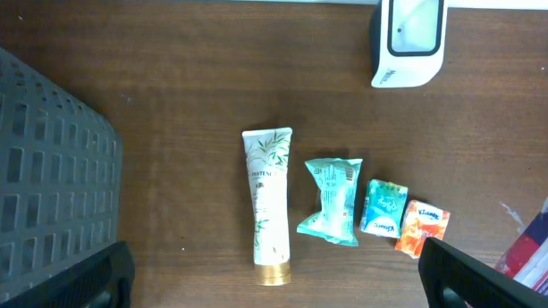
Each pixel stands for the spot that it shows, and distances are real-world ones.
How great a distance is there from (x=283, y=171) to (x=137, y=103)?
0.828 feet

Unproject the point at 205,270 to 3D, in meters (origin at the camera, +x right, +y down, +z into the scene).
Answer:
(-0.100, 0.169, 0.421)

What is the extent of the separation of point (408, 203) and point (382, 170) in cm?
6.1

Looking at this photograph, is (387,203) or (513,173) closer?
(387,203)

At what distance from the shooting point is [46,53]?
18.11 inches

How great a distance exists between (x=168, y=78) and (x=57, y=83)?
17.3cm

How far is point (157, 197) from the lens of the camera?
43.3cm

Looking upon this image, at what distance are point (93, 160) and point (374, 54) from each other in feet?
1.346

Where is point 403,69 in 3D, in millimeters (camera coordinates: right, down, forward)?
(181, -119, 400)

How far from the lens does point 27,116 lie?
0.241m

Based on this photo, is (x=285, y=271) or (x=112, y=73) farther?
(x=112, y=73)

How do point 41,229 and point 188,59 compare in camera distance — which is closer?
point 41,229

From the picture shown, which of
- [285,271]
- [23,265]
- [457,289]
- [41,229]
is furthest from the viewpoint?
[285,271]

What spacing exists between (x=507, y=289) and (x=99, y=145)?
411mm

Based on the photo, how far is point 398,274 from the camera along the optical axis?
0.420 metres

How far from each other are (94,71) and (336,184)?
0.410 meters

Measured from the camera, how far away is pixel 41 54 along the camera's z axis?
1.508 feet

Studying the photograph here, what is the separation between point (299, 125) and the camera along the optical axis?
0.447m

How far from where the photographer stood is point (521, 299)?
58mm

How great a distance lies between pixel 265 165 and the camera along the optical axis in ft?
1.312

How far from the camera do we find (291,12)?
1.542 feet

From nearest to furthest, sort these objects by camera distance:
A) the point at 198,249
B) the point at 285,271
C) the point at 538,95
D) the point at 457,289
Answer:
the point at 457,289 → the point at 285,271 → the point at 198,249 → the point at 538,95

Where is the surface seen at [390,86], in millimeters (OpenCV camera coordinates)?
(180, -105, 446)
